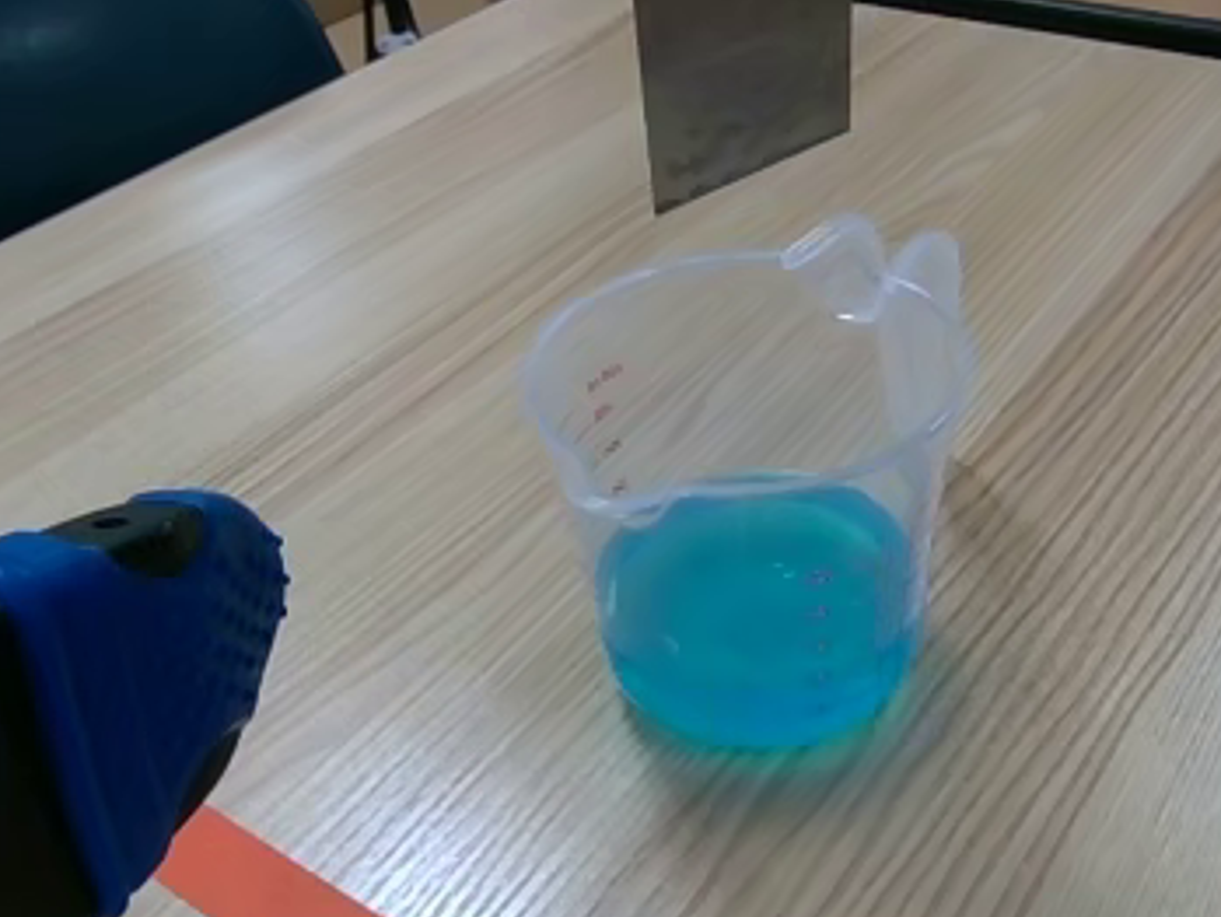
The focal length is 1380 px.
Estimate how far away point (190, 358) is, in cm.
47.0
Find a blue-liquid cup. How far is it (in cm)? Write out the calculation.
Position in the image: (750, 411)
Edges: (722, 257), (850, 730)
Size in pixels = √((850 − 722)² + (730 − 257)²) = 490 px
True size ≈ 11.2 cm
Depth = focal length × true size / size in pixels = 1380 × 11.2 / 490 = 31.5 cm
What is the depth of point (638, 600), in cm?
28.5
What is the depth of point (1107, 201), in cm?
51.4
